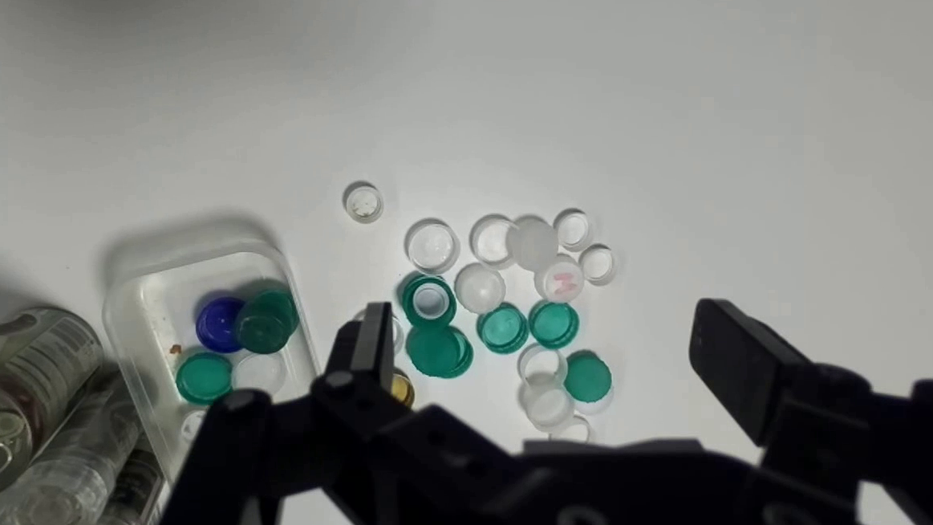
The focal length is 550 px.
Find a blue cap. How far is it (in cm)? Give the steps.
Pixel: (214, 327)
Opposite edges: (217, 351), (221, 297)
Span in the image = √((221 - 217)² + (351 - 297)²) = 54 px
True span ≈ 3.9 cm
Distance = focal length · true span / span in the image = 550 · 3.9 / 54 = 39.7 cm
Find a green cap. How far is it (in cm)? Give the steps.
Pixel: (553, 316)
Opposite edges: (529, 325), (578, 325)
Span in the image = 578 - 529 = 49 px
True span ≈ 4.2 cm
Distance = focal length · true span / span in the image = 550 · 4.2 / 49 = 47.1 cm
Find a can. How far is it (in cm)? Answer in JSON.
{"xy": [11, 379], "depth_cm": 29.4}
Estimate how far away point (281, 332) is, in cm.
38.2
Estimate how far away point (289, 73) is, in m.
0.374
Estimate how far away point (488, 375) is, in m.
0.460
